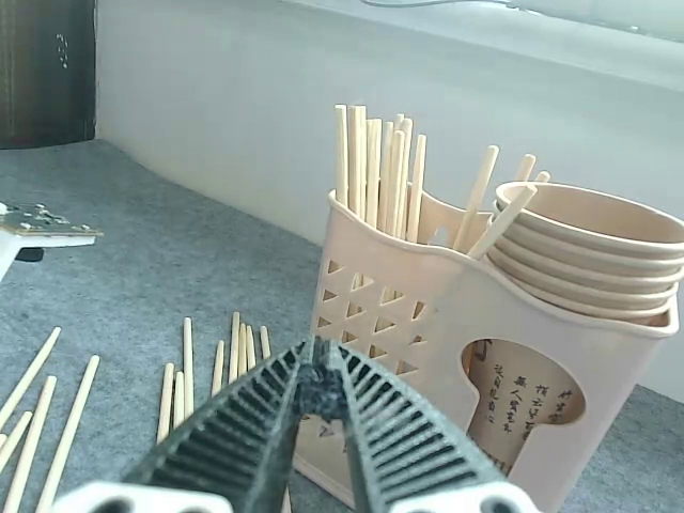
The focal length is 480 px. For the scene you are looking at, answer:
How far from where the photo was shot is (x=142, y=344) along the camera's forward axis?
1.104ft

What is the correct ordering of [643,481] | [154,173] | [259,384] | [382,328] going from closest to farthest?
[259,384] → [382,328] → [643,481] → [154,173]

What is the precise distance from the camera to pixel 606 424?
185 mm

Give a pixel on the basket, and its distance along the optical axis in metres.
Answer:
(406, 310), 0.208 metres

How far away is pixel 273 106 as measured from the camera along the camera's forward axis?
54.3 centimetres

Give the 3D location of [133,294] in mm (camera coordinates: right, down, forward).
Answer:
(-176, 30, 389)

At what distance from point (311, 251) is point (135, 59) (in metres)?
0.352

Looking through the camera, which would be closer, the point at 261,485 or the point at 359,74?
the point at 261,485

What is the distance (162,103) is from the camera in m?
0.619

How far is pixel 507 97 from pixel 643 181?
0.132 m

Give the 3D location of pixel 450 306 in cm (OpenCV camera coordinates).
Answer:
(3.9, 2.0, 19.4)

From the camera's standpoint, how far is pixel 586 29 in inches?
14.46

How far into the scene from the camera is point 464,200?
0.468 metres

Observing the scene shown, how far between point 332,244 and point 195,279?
0.821 ft

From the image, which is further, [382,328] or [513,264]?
[382,328]

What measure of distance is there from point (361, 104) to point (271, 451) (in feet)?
1.471

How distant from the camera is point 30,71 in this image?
60.2cm

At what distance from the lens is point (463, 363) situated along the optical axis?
0.206m
